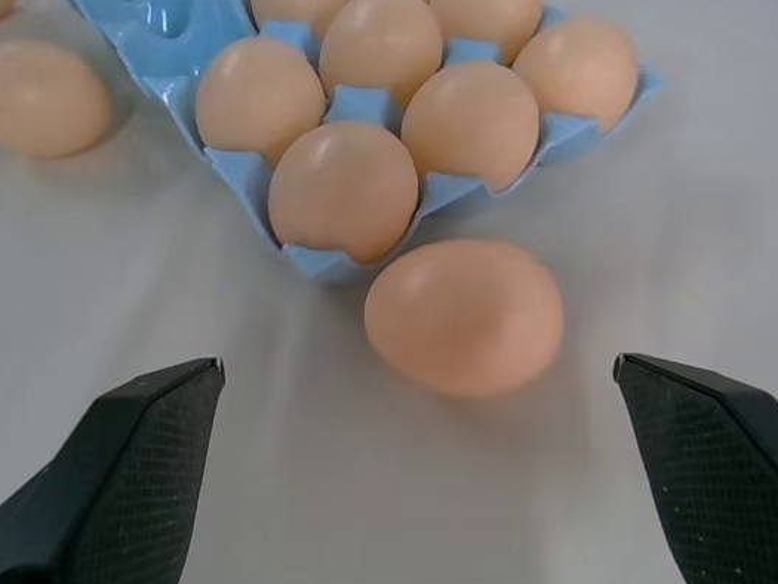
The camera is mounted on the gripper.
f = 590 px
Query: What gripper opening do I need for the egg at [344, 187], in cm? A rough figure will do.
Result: 4 cm
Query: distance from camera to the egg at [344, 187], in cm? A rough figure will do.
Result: 16 cm
